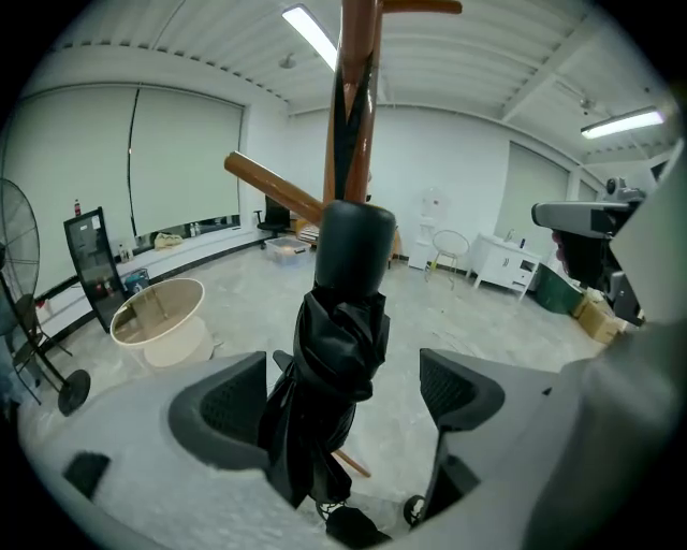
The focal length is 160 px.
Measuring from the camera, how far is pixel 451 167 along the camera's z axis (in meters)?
2.11

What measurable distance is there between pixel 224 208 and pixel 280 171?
142.7 cm

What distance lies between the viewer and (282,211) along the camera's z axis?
2908mm

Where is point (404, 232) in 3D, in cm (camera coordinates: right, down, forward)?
(110.3, -75.8, 282.1)

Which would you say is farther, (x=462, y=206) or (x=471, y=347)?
(x=462, y=206)

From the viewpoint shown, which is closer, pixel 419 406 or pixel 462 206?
pixel 419 406

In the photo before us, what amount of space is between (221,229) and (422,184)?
11.873 ft

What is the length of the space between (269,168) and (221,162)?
3.137ft

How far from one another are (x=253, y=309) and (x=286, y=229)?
2132mm

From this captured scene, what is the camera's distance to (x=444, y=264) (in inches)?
107.95

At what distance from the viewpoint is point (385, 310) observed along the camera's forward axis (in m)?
1.56

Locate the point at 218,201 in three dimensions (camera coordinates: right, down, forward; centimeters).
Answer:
(-212.6, -122.8, 220.0)

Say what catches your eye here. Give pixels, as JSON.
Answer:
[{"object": "umbrella", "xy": [338, 364]}, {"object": "coat stand", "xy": [354, 97]}]

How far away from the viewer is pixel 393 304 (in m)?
1.66

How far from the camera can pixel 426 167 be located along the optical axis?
7.407 feet

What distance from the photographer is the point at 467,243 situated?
2371mm

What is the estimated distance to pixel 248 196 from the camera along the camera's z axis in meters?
2.51
